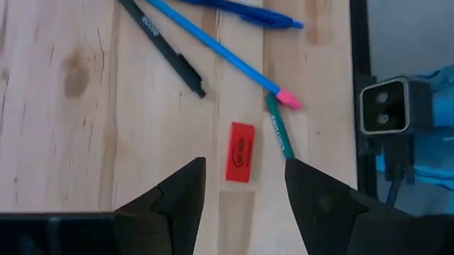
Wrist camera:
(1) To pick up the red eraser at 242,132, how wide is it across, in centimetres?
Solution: 2.0 centimetres
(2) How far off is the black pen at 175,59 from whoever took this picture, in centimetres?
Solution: 19.3 centimetres
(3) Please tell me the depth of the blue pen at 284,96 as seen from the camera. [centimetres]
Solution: 20.5 centimetres
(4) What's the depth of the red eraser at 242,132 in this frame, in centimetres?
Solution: 20.0 centimetres
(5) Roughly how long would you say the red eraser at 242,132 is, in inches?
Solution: 1.9 inches
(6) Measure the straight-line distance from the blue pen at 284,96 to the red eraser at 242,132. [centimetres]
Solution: 5.0 centimetres
